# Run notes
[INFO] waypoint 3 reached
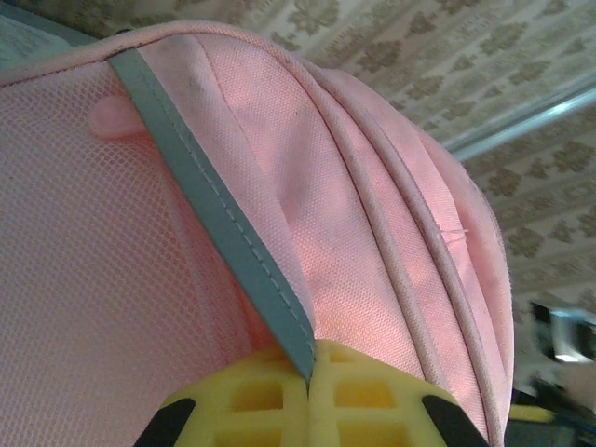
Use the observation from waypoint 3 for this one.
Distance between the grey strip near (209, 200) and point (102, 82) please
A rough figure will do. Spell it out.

Five centimetres.

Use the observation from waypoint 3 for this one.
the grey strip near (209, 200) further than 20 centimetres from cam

No.

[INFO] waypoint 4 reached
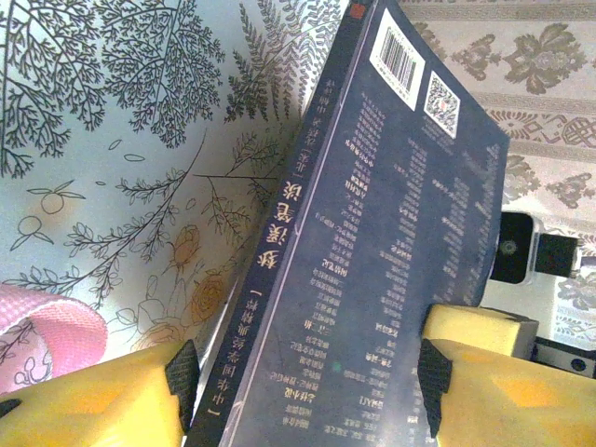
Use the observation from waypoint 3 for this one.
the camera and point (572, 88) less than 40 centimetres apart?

No.

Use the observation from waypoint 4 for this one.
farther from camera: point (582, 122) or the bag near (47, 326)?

Point (582, 122).

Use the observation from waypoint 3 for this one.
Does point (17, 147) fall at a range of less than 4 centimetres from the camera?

No.

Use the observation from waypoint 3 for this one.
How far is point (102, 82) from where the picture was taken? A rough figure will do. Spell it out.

Ten centimetres.

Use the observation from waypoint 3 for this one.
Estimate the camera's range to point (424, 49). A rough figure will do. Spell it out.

Fifty-five centimetres.

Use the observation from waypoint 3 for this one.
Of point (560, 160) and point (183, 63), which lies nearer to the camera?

Point (183, 63).

